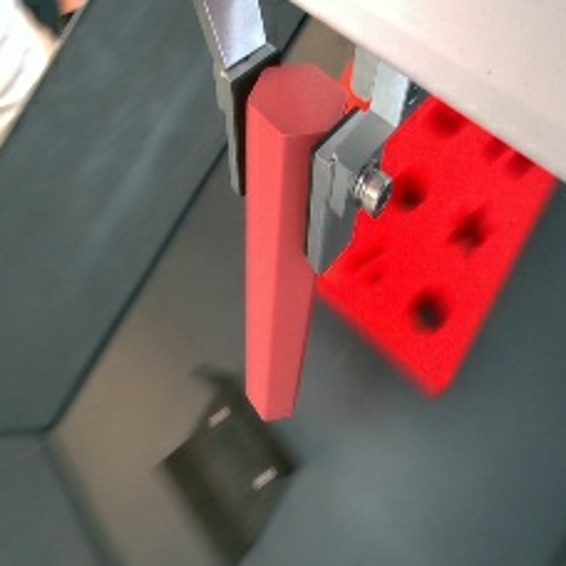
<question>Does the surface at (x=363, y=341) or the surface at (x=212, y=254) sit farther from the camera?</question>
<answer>the surface at (x=212, y=254)</answer>
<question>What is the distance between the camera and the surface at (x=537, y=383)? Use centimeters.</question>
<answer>about 37.5 cm</answer>
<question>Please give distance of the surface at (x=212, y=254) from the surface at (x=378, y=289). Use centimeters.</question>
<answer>about 22.9 cm</answer>
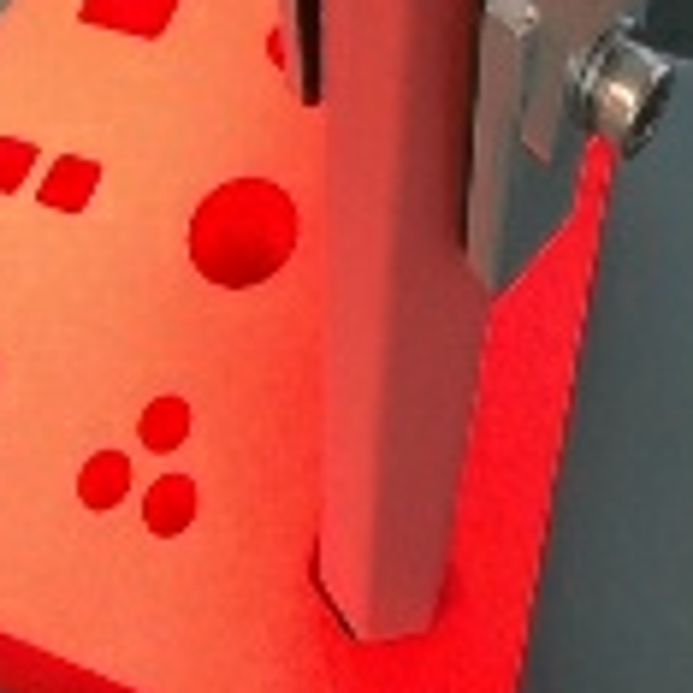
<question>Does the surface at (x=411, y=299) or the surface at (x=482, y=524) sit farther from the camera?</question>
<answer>the surface at (x=482, y=524)</answer>
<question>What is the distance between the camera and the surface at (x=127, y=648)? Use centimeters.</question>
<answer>about 23.5 cm</answer>
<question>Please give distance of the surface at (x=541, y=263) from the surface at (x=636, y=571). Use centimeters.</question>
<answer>about 7.9 cm</answer>
